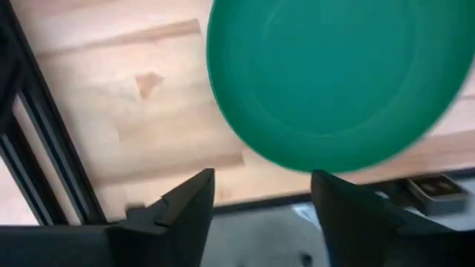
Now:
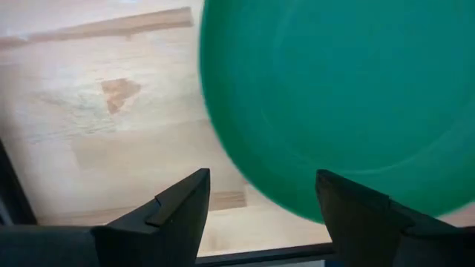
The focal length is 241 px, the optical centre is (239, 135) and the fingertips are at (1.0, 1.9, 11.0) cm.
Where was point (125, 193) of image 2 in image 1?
[153, 158]
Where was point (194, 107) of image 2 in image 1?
[203, 91]
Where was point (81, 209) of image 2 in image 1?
[122, 171]
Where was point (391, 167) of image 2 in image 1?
[354, 130]
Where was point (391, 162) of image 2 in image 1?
[354, 125]
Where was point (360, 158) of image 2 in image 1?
[331, 124]
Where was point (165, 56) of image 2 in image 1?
[181, 55]
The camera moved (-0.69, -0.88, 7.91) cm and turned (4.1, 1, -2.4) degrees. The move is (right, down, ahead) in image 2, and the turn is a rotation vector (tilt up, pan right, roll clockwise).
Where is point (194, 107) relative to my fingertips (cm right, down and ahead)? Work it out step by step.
Same point in image 1: (203, 91)
Lens distortion: small
With the camera's turn undone = (203, 91) rotated by (-4.1, -1, 2.4) degrees = (201, 107)
Disparity in x = 201 - 194 = 7 px, too small to triangulate
Depth by eye ≈ 21.1 cm
Right of the camera = (x - centre x) · depth / focal length = (194 - 239) · 21.1 / 241 = -3.9 cm
Down from the camera = (y - centre y) · depth / focal length = (107 - 135) · 21.1 / 241 = -2.5 cm
Offset = (right, down, depth) - fingertips = (-3.9, -2.5, 21.1) - (1.0, 1.9, 11.0) = (-4.9, -4.4, 10.1) cm
Would closing now pinch that exact spot? no
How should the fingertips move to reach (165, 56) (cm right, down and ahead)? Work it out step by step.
Same point in image 1: (181, 55)
Lens distortion: small, but the point shifts too little to triangulate reliably
Depth by eye ≈ 20.0 cm
Right of the camera = (x - centre x) · depth / focal length = (165 - 239) · 20.0 / 241 = -6.1 cm
Down from the camera = (y - centre y) · depth / focal length = (56 - 135) · 20.0 / 241 = -6.6 cm
Offset = (right, down, depth) - fingertips = (-6.1, -6.6, 20.0) - (1.0, 1.9, 11.0) = (-7.1, -8.5, 9.0) cm
Would closing now pinch that exact spot? no
